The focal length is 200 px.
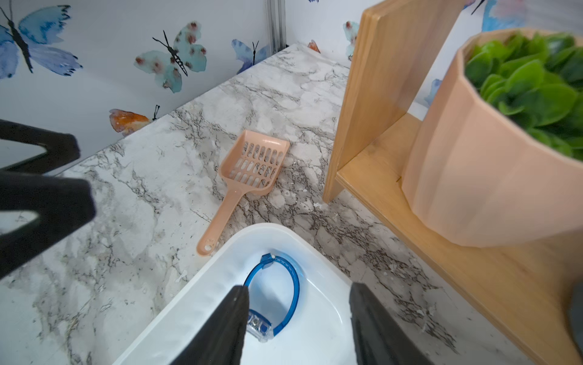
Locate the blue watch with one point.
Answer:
[263, 330]

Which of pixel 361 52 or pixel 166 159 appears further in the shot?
pixel 166 159

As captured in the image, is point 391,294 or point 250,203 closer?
point 391,294

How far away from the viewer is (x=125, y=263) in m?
0.256

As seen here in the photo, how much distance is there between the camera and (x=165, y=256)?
261 mm

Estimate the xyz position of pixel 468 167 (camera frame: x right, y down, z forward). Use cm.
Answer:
(11.8, -0.9, 13.7)

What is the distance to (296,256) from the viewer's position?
22.0cm

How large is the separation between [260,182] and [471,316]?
0.985 feet

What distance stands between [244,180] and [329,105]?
0.740 ft

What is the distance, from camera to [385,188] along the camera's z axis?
0.733ft

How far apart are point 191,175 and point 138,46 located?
24.3 cm

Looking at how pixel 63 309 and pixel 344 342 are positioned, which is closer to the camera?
pixel 344 342

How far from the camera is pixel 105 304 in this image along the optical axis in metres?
0.234

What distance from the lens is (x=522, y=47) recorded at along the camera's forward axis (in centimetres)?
14.3

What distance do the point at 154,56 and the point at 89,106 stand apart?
14.0 cm

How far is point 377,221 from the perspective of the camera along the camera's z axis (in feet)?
0.941

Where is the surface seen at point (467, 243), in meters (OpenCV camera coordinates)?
(0.150, 0.049, 0.174)

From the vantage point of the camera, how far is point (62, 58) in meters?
0.307
